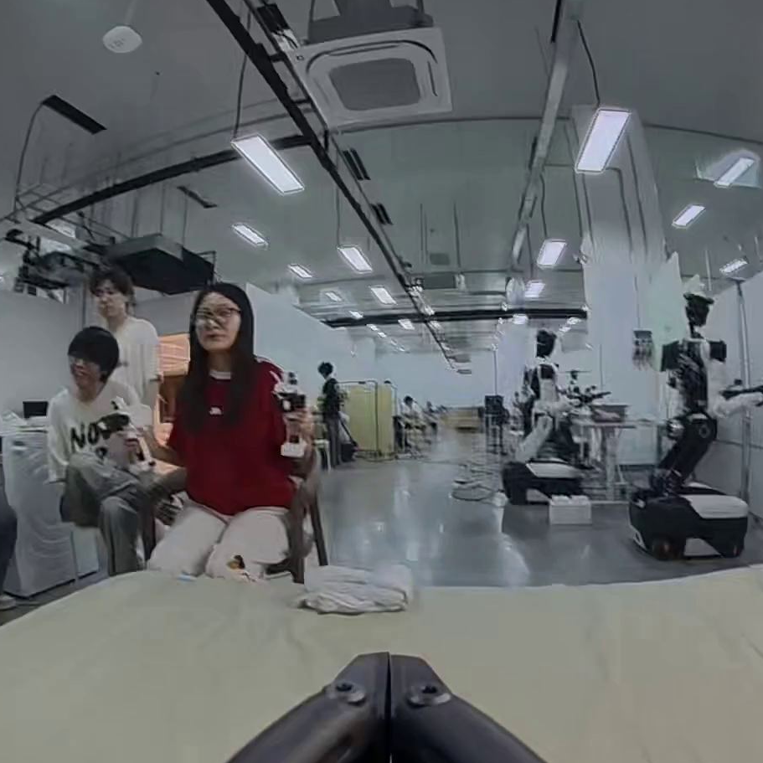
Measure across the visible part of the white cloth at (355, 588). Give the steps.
Physical size: about 22.4 cm
Opposite edges: (304, 590), (413, 587)
Size in pixels = sqrt((413 - 304)^2 + (590 - 587)^2) = 109 px
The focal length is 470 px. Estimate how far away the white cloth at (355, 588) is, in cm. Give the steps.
Distance from the camera = focal length * physical size / size in pixels = 470 * 22.4 / 109 = 96.6 cm
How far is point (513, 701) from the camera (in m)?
0.56
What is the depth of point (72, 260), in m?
5.89
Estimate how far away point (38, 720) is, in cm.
45.6
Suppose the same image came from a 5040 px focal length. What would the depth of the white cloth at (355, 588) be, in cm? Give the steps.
Distance from the camera = focal length * physical size / size in pixels = 5040 * 22.4 / 109 = 1035.7 cm
